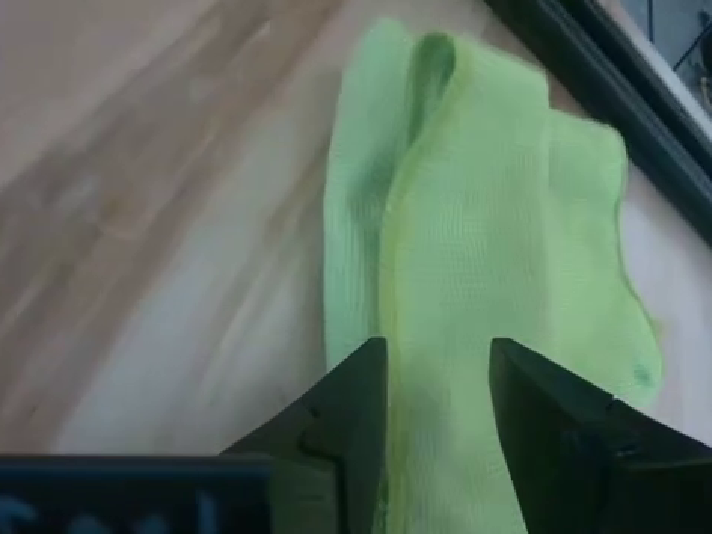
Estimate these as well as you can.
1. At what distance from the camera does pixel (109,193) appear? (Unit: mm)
117 millimetres
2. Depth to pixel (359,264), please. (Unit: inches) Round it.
5 inches
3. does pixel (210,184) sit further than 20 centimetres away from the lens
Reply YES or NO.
NO
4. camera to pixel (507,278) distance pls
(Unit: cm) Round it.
14 centimetres
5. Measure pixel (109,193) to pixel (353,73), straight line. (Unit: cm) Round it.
8 centimetres
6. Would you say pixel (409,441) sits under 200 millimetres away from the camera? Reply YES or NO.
YES
